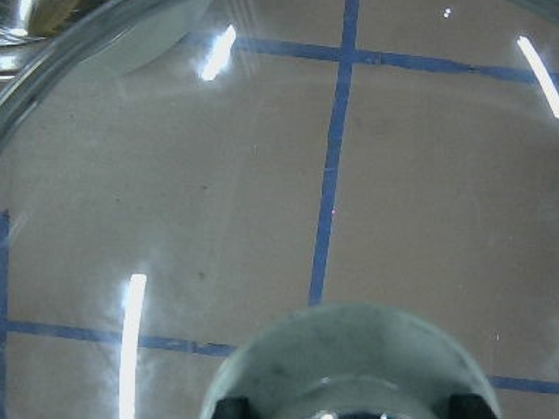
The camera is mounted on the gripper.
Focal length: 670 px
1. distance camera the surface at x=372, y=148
Depth: 49.0 cm.
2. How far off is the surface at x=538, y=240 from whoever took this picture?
49.8 cm from the camera.
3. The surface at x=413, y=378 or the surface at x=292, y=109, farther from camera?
The farther one is the surface at x=292, y=109.
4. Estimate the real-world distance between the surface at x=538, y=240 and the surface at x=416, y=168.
It comes to 10.8 cm.
